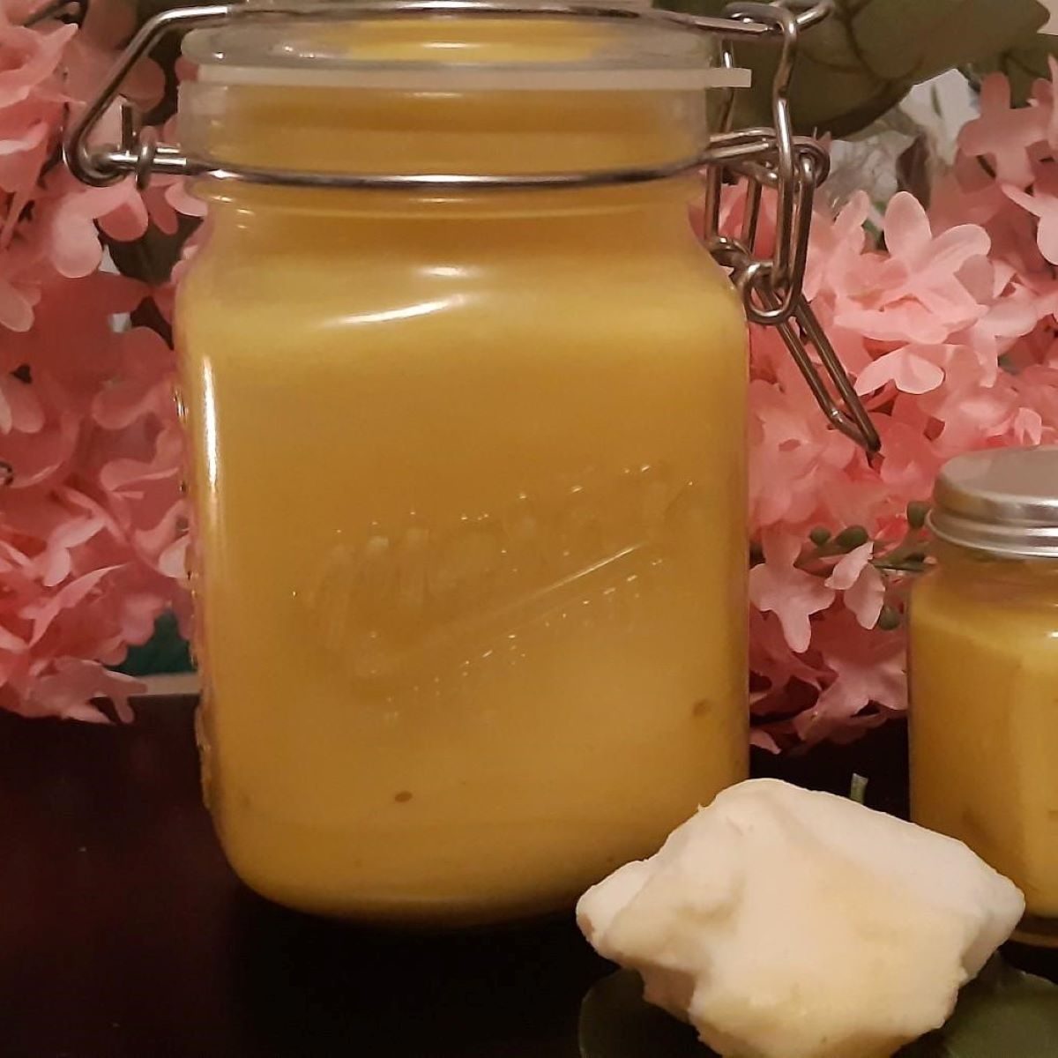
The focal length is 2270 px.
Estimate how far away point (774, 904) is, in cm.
33.4
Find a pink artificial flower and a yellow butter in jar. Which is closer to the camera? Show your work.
Pink artificial flower: at (913, 280), depth ~ 43.5 cm
Yellow butter in jar: at (462, 464), depth ~ 35.8 cm
Comparison: 35.8 < 43.5
Answer: yellow butter in jar
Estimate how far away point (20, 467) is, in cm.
47.0
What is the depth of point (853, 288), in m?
0.439
